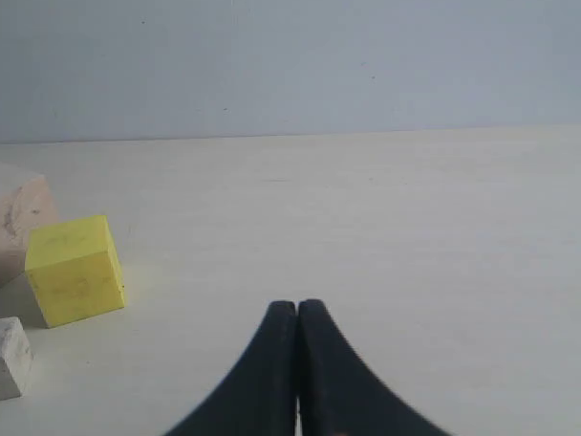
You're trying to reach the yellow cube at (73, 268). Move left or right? Left.
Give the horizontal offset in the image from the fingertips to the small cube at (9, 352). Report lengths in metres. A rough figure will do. Left: 0.19 m.
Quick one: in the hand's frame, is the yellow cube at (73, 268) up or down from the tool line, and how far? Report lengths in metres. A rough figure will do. Down: 0.10 m.
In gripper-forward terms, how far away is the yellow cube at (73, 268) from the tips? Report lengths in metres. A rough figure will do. 0.22 m.
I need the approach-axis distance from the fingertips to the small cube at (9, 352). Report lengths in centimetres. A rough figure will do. 16 cm.
